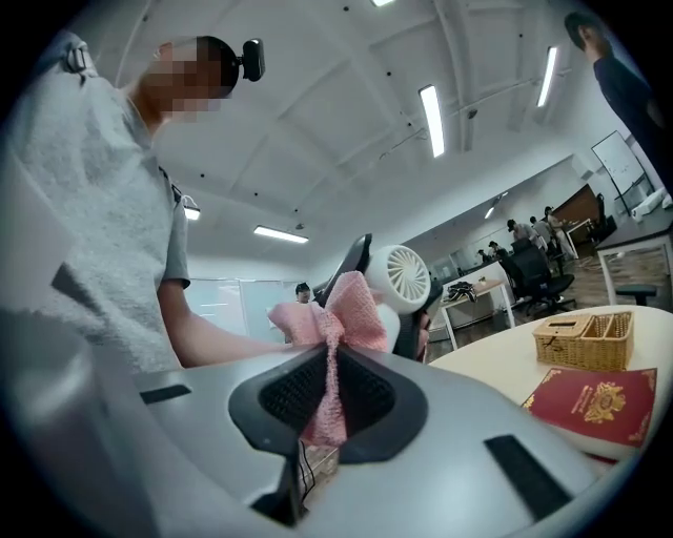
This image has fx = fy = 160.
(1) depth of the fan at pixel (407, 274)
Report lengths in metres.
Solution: 0.16
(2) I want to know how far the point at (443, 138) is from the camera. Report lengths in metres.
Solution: 1.62
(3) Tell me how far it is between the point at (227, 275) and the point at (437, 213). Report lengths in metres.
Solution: 4.78
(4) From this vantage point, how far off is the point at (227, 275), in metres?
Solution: 3.13
